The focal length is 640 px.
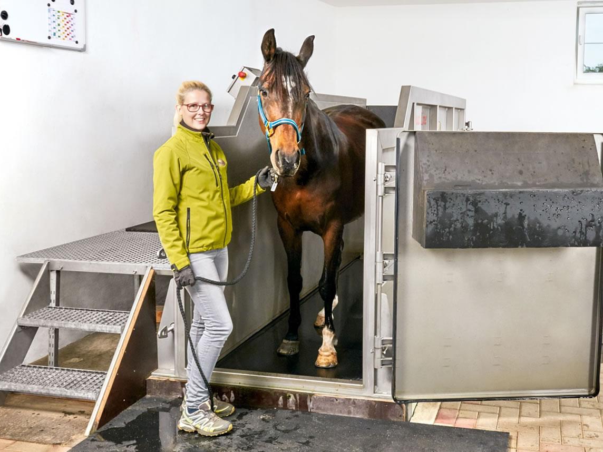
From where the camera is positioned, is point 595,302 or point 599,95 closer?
point 595,302

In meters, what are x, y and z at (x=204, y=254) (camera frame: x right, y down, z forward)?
(-0.41, 0.12, 2.69)

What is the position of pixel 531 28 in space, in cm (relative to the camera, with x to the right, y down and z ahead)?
(312, -269, 874)

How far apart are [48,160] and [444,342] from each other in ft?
7.83

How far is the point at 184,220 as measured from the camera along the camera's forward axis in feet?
8.63

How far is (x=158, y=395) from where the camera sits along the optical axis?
10.6 feet

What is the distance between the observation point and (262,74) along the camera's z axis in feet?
9.17

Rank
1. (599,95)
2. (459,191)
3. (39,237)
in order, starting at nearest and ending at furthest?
(459,191), (39,237), (599,95)

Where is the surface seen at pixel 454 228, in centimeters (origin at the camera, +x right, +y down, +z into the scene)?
(60, 1, 252)

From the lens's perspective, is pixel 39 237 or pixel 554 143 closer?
pixel 554 143

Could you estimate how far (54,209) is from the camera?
3.71 m

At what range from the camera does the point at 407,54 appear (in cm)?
927

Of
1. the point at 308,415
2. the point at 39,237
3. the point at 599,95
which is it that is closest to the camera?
the point at 308,415

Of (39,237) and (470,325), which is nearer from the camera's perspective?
(470,325)

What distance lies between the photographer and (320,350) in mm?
3349

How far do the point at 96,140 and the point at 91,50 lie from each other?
0.56 metres

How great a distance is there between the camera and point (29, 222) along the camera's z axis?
350 cm

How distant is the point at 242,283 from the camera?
3656mm

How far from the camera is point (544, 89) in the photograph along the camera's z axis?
8791mm

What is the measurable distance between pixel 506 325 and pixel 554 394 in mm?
401

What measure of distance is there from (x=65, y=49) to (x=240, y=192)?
163 centimetres

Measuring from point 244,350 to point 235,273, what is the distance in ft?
1.48

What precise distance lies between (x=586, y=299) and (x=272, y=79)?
165 centimetres
